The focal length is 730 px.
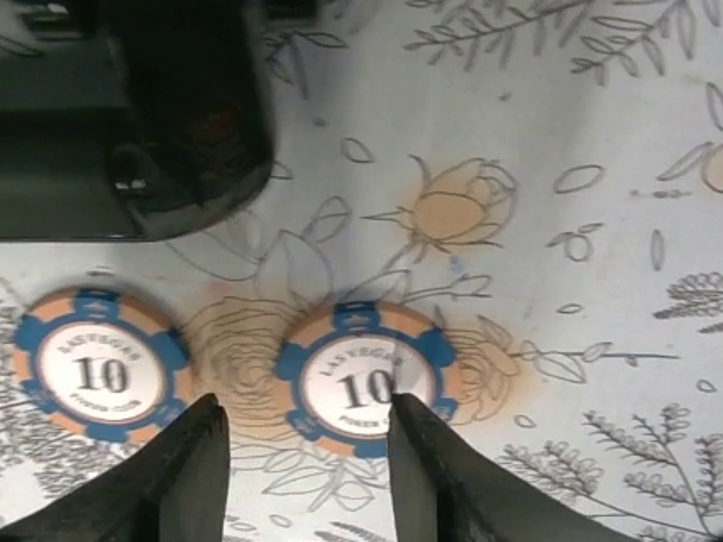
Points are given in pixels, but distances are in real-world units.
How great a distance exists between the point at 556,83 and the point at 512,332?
50 millimetres

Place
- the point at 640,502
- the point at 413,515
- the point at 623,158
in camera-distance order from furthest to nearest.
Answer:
the point at 640,502 > the point at 623,158 > the point at 413,515

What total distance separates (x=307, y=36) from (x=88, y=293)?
0.221 feet

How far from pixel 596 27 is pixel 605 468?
0.319ft

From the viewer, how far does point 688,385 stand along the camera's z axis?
0.511ft

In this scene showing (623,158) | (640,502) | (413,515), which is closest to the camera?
(413,515)

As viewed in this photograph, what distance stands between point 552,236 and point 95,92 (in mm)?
86

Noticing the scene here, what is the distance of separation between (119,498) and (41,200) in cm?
5.2

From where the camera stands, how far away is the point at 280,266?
14.4 cm

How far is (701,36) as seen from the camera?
12.2 cm

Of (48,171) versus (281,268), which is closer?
(48,171)

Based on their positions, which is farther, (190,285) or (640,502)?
(640,502)

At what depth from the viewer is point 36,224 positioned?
0.12 meters

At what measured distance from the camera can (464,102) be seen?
0.419ft

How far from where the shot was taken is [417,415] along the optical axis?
12.6 centimetres

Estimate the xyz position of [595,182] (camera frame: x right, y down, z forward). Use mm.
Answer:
(41, -16, 134)

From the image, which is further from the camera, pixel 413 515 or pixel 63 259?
pixel 63 259

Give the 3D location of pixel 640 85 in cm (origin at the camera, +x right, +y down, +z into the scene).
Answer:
(4.6, -3.0, 12.6)

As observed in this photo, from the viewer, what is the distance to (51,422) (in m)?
0.17

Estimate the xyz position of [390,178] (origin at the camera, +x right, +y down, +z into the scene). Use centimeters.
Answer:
(0.5, -1.6, 13.4)

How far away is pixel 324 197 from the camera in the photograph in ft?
0.45

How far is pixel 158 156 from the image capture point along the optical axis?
0.10 m

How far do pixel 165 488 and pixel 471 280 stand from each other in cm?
7.6
